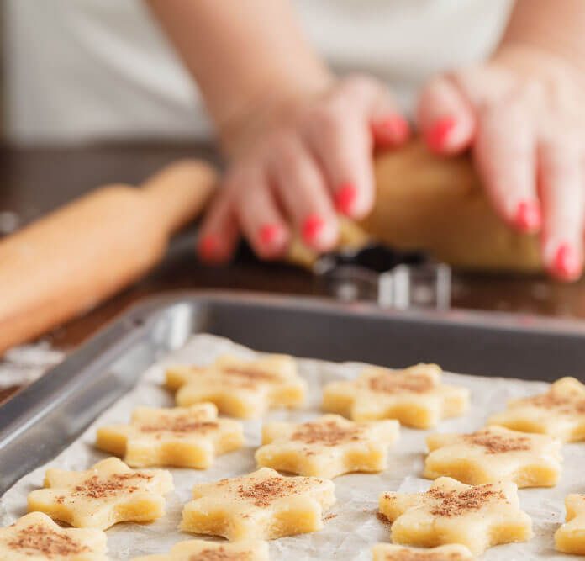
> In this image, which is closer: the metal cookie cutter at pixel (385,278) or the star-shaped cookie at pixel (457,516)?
star-shaped cookie
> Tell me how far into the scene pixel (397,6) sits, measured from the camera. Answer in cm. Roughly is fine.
113
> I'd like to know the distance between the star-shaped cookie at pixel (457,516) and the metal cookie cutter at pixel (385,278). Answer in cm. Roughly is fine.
24
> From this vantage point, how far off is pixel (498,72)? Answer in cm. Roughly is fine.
90
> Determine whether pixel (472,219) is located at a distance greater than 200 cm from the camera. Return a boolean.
False
